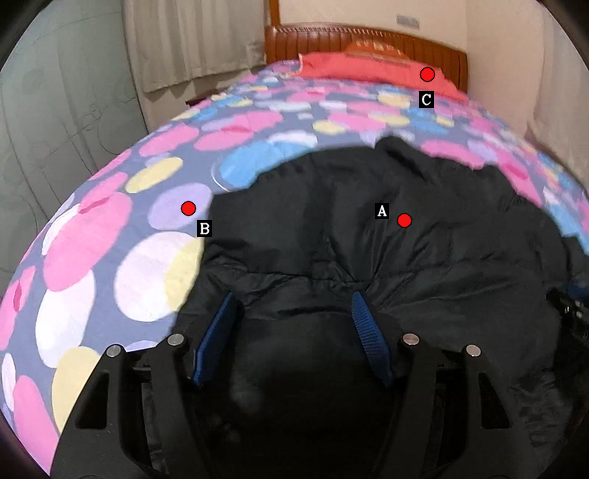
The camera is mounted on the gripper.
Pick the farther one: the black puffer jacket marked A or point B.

Point B is the more distant one.

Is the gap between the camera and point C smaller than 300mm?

No

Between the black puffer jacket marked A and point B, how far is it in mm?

206mm or so.

